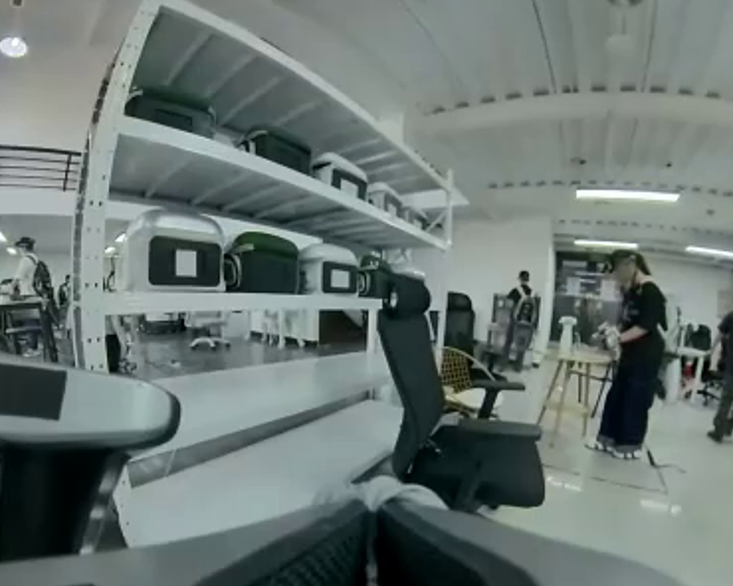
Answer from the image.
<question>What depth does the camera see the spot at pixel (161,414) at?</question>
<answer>About 0.11 m from the camera.</answer>
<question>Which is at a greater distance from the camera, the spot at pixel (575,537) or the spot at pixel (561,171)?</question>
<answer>Farther: the spot at pixel (561,171)</answer>
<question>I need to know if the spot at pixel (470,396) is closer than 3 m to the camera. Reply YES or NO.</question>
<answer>YES</answer>
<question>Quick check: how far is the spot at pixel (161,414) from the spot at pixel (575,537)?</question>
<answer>That's roughly 1.74 m.</answer>
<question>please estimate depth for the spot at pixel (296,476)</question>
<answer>Estimated at 1.24 m.</answer>
